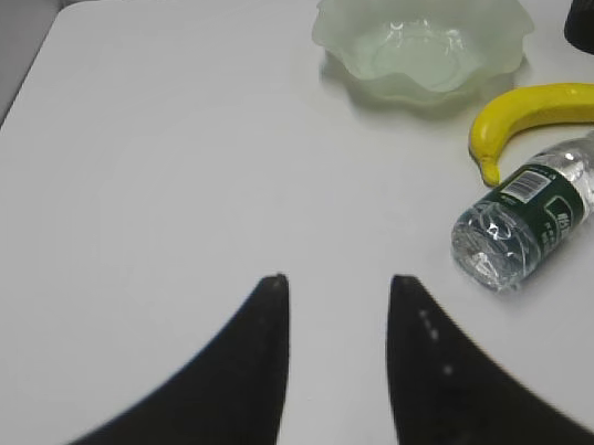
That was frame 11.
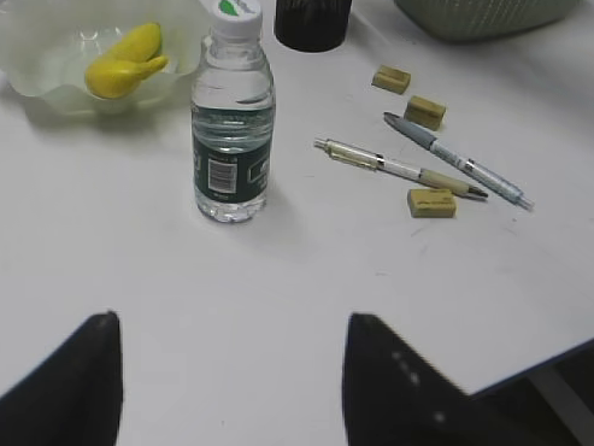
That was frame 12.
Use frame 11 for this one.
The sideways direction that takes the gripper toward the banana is right.
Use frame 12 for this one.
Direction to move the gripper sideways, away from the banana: right.
